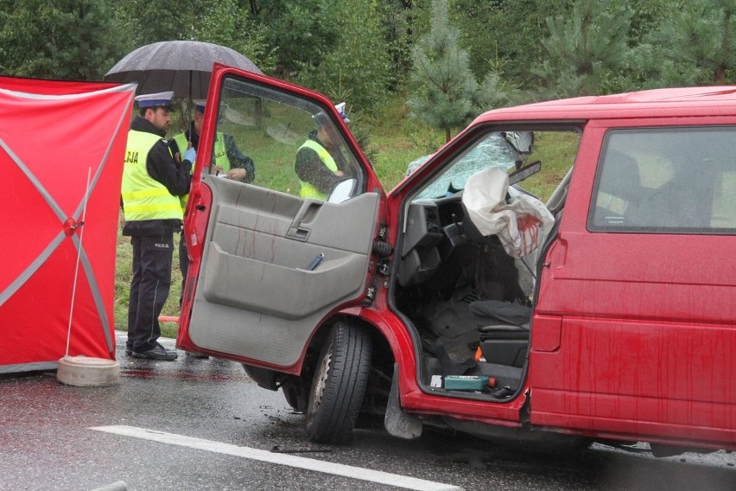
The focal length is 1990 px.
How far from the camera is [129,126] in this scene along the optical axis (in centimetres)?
1393

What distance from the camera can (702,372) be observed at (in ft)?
26.3

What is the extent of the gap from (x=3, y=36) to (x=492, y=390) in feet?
153

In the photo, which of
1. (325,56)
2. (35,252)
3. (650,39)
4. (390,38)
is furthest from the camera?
(390,38)

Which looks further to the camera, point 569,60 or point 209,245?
point 569,60

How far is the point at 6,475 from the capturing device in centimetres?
868

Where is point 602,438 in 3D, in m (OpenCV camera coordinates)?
(1.06, 0.88, 9.01)

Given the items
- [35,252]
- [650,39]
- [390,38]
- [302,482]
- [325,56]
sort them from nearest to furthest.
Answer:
[302,482]
[35,252]
[650,39]
[325,56]
[390,38]

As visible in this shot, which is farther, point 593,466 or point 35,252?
point 35,252

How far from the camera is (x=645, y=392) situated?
27.1 feet

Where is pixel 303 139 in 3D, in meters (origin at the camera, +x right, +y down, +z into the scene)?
(-0.35, -0.57, 10.68)

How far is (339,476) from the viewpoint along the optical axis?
902 centimetres

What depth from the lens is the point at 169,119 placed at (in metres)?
15.3

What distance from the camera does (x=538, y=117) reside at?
9218 mm

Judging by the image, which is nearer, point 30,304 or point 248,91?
point 248,91

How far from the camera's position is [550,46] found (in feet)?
87.9

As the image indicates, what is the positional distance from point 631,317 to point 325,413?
213cm

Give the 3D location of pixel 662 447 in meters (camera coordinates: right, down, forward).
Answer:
(1.28, 0.88, 8.66)

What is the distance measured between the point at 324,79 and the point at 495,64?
11786 millimetres

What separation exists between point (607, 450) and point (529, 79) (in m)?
33.7

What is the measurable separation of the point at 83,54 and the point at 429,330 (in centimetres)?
4371

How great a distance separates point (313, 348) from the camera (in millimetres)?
10802

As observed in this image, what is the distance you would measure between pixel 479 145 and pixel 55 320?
3.95m
